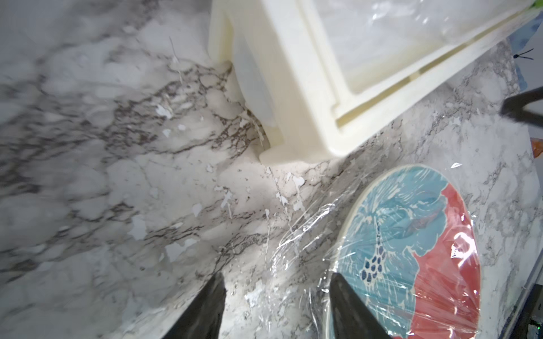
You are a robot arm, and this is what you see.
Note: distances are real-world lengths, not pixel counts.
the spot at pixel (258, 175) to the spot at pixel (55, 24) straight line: 13.2 centimeters
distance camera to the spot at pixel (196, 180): 12.1 centimeters
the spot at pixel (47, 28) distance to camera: 9.7 centimeters
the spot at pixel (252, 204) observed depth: 13.7 centimeters
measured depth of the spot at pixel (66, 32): 10.0 centimeters
